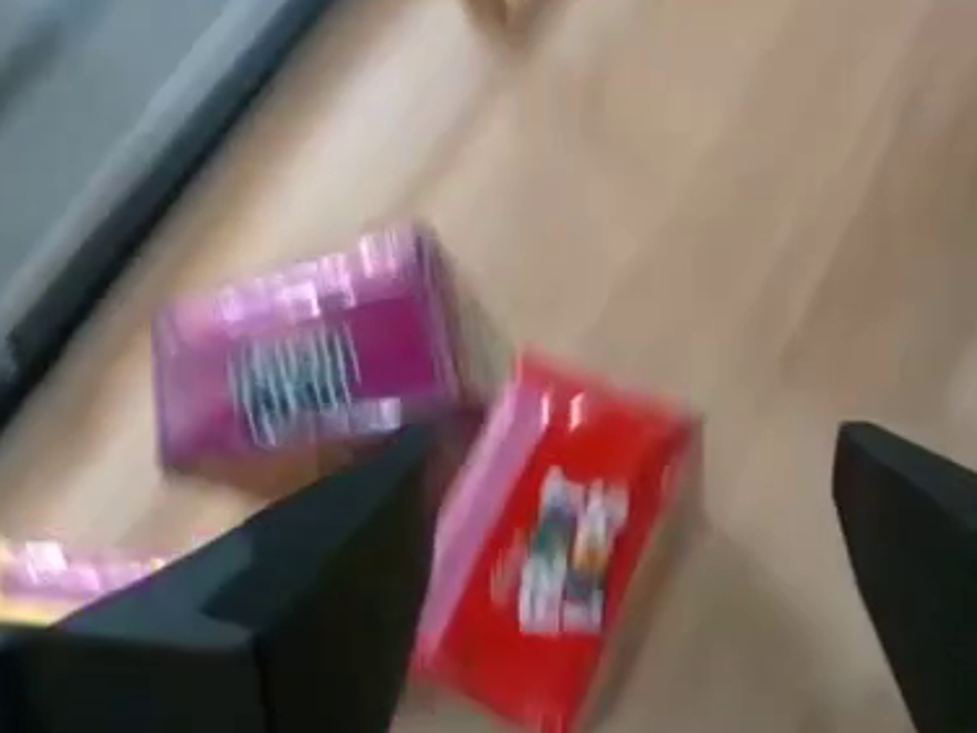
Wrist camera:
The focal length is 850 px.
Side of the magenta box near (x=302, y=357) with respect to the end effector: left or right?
left
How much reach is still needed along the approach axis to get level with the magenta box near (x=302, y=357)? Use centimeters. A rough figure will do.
8
